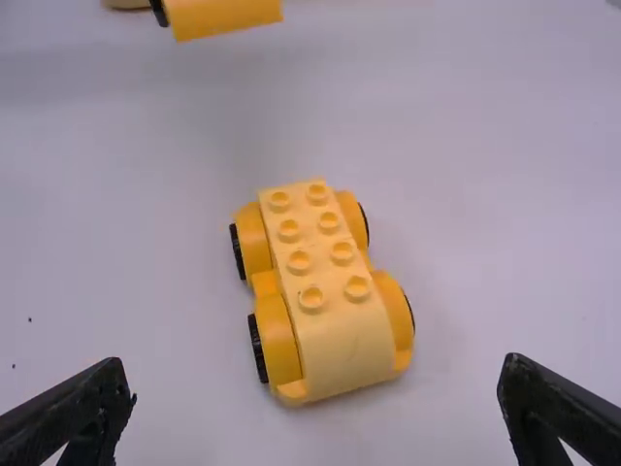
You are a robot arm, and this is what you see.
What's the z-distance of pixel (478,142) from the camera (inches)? Roughly 9.9 inches.
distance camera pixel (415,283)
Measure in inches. That's 7.1 inches.
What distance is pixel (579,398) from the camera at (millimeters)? I'd say 68 millimeters.
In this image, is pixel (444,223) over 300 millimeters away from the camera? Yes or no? no
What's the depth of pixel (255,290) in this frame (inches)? It's roughly 5.8 inches from the lens.
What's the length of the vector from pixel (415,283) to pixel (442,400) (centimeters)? Estimated: 5.3 centimeters.
